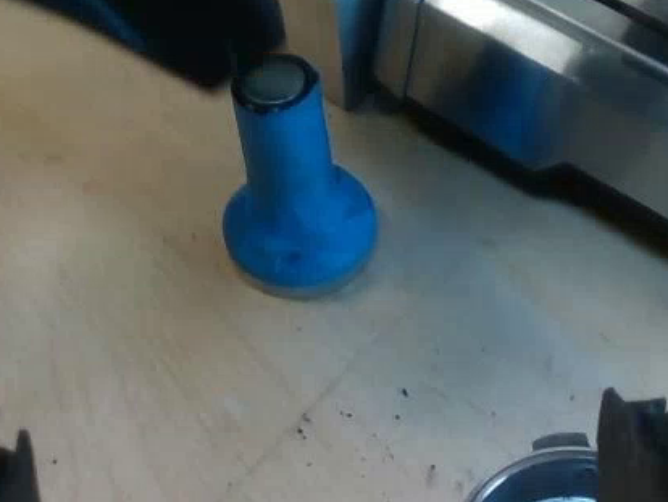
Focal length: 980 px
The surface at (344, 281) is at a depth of 32 centimetres.
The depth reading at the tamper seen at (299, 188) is 30 centimetres.
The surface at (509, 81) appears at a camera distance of 31 centimetres.
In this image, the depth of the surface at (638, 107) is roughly 29 centimetres.
